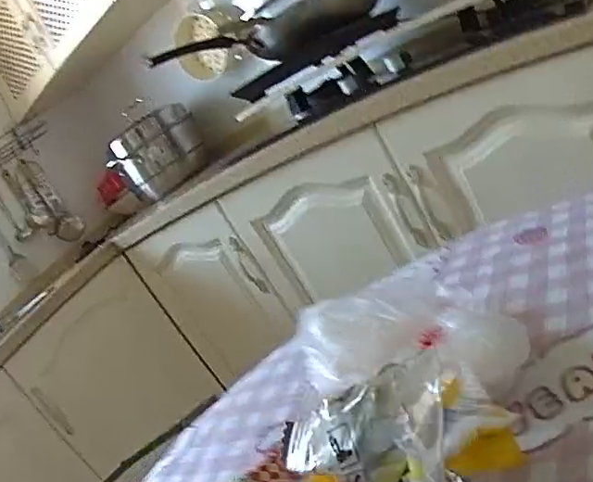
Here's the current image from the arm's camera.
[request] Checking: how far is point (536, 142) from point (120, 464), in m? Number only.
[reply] 1.112
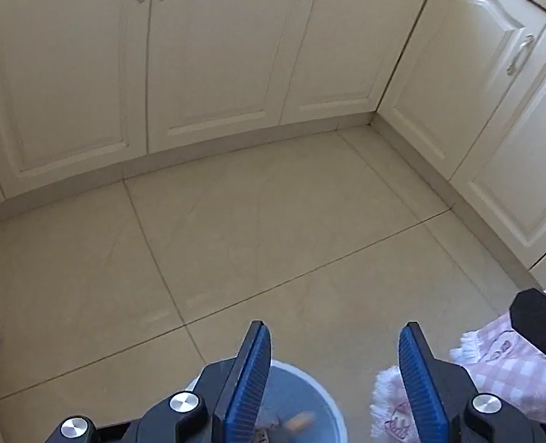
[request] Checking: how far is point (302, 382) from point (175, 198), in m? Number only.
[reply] 0.661
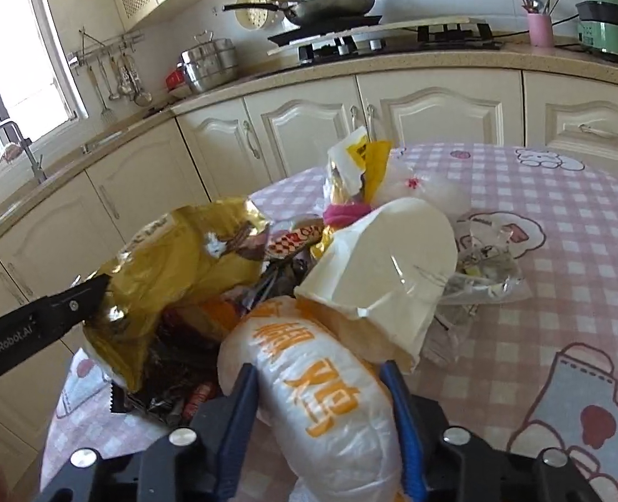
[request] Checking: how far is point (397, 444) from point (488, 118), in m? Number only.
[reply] 0.763
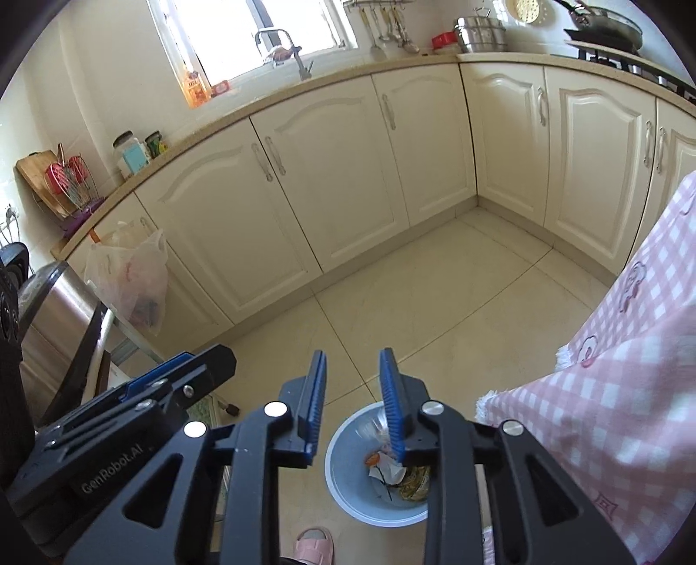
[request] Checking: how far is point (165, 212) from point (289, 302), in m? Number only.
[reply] 0.604
